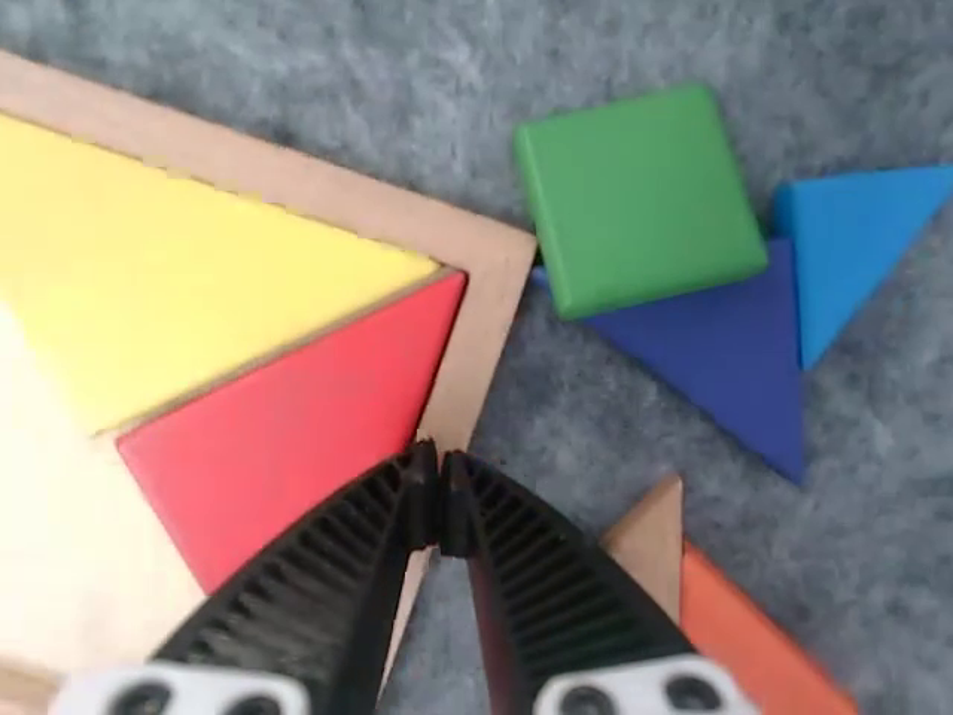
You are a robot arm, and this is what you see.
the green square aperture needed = 3.6 cm
